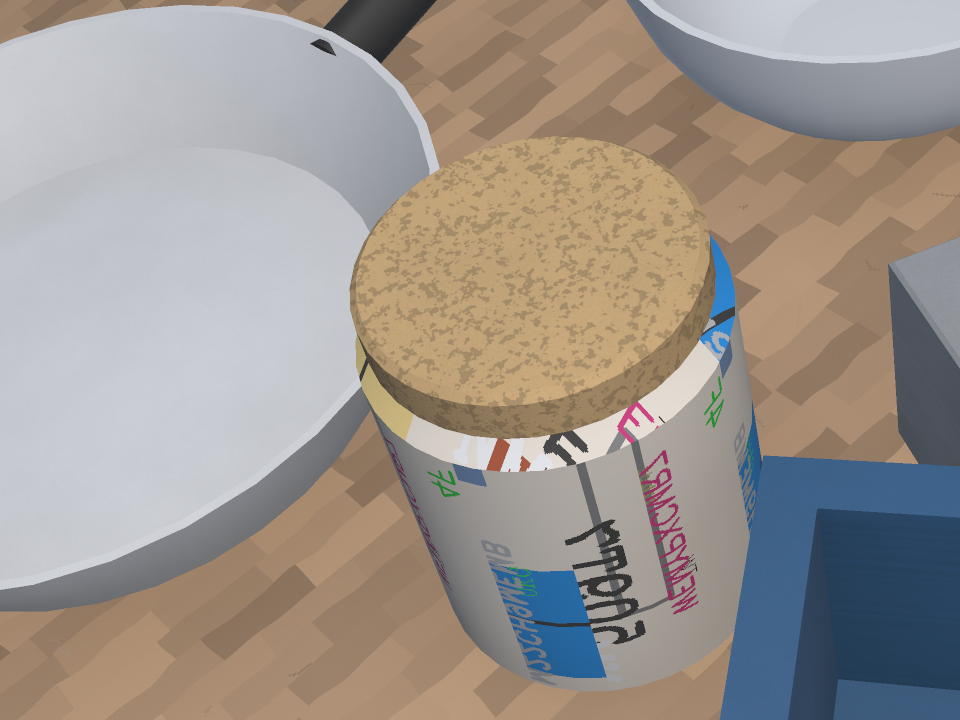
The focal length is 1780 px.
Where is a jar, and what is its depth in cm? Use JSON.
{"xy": [565, 406], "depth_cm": 36.7}
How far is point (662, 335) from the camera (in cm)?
36.9
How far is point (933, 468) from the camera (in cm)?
38.4
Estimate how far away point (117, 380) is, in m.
0.556
